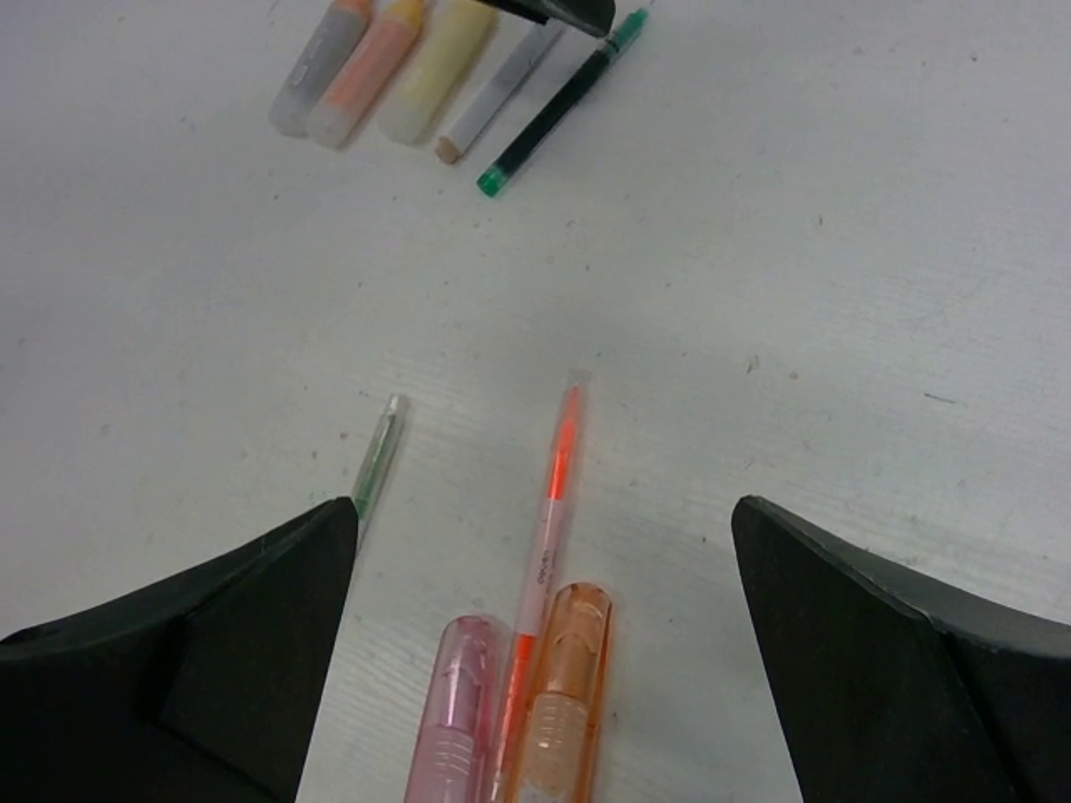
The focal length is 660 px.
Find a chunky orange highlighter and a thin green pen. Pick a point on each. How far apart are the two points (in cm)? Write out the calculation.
Chunky orange highlighter: at (556, 760), depth ≈ 20.7 cm
Thin green pen: at (374, 472), depth ≈ 27.2 cm
Difference in the image plane ≈ 11.3 cm
Depth difference = 27.2 − 20.7 = 6.5 cm
Total distance = √(difference in the image plane² + depth difference²) = √(11.3² + 6.5²) = 13.0 cm
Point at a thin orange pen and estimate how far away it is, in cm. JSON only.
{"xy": [548, 536], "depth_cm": 23.8}
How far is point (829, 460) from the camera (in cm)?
22.8
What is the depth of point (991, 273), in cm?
23.3
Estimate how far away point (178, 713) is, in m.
0.078
